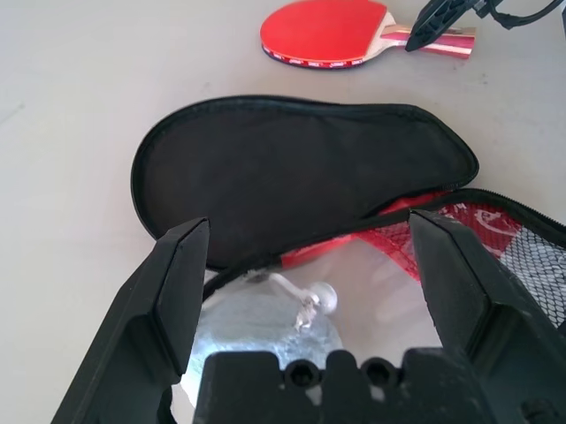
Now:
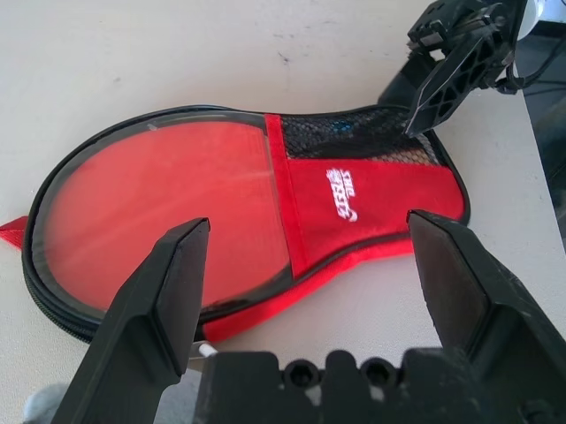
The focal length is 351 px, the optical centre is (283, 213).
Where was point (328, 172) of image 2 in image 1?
moved
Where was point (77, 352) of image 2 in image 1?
hidden
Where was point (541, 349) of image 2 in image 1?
on the gripper
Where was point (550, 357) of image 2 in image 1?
on the gripper
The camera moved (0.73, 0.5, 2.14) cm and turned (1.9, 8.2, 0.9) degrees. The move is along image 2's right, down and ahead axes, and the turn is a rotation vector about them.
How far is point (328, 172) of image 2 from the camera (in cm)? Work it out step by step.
Same point in image 1: it moved, so can't triangulate
Depth ≈ 26.0 cm
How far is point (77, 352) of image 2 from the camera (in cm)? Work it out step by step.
Same point in image 1: hidden, so can't triangulate
Depth ≈ 19.9 cm
